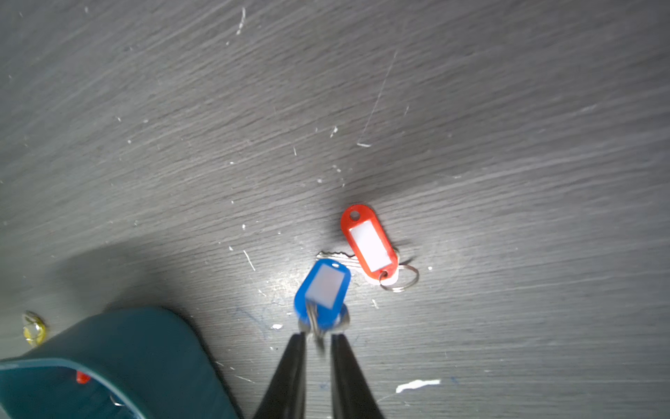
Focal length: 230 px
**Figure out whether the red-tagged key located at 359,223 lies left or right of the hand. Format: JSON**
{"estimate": "right"}

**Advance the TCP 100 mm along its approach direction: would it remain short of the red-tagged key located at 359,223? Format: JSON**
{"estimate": false}

